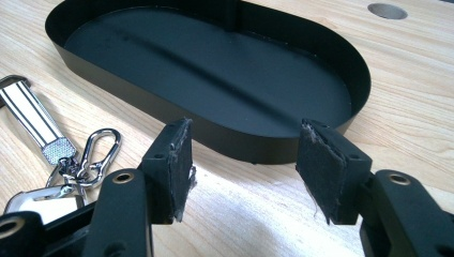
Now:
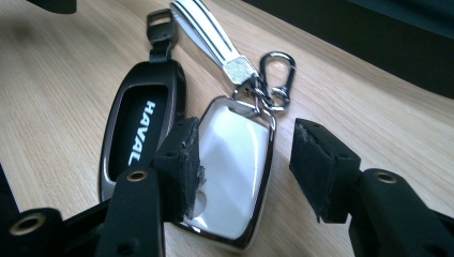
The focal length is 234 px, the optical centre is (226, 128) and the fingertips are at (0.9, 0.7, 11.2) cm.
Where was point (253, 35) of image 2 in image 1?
[92, 116]
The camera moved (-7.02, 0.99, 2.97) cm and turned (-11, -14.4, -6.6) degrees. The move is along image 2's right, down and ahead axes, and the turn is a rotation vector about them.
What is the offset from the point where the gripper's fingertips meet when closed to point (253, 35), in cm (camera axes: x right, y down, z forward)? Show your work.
Same point in image 1: (92, 116)
Lens distortion: small
With the camera's turn undone = (92, 116) rotated by (11, 14.4, 6.6) degrees = (163, 62)
Parallax in x = 163 - 253 = -90 px
Pixels from centre = 163 - 226 = -63 px
Depth = (focal length * move right - pixels from centre * move ahead) / parallax = (234 * (-7.02) - (-63) * 2.97) / (-90) = (-1642.68 - (-187.11)) / (-90) = -1455.57 / (-90) = 16.2 cm
Right of the camera = (x - centre x) * depth / focal length = (253 - 226) * 16.2 / 234 = 1.9 cm
Down from the camera = (y - centre y) * depth / focal length = (35 - 128) * 16.2 / 234 = -6.4 cm
From the fingertips = (right, down, depth) - fingertips = (1.9, -6.4, 16.2) - (0.9, 0.7, 11.2) = (1.0, -7.1, 5.0) cm
Between the fingers? no
